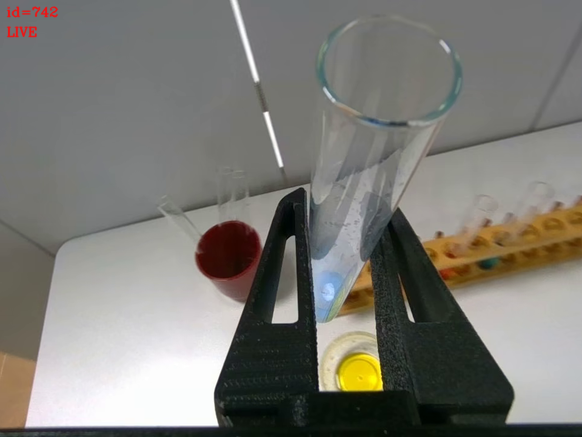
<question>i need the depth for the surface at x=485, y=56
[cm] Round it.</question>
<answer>48</answer>
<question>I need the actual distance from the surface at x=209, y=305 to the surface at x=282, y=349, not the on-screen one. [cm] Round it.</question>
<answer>50</answer>
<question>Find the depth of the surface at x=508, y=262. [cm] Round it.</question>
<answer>50</answer>
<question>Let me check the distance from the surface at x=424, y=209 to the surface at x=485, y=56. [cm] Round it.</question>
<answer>22</answer>
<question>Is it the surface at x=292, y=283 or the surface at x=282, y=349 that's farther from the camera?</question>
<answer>surface at x=292, y=283</answer>
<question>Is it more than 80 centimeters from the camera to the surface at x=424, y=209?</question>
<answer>No.</answer>
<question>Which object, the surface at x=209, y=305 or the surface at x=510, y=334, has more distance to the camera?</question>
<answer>surface at x=209, y=305</answer>
